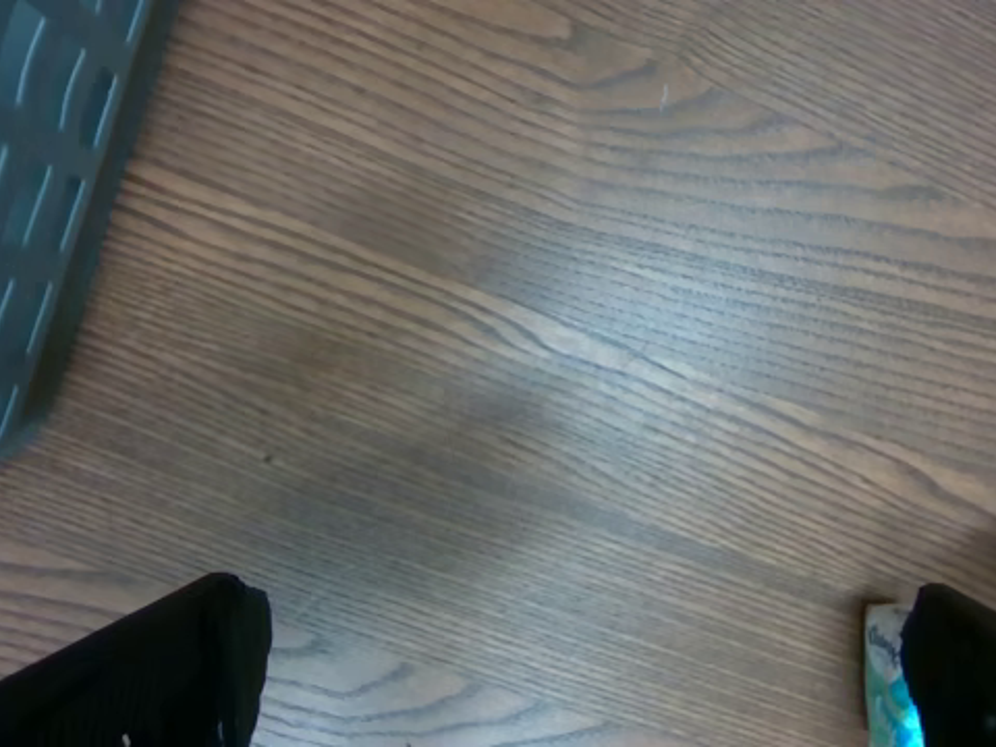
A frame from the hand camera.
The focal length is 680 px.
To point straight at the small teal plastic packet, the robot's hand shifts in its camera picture down.
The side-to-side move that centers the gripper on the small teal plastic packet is 14 cm to the right.
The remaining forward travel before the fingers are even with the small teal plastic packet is 13 cm.
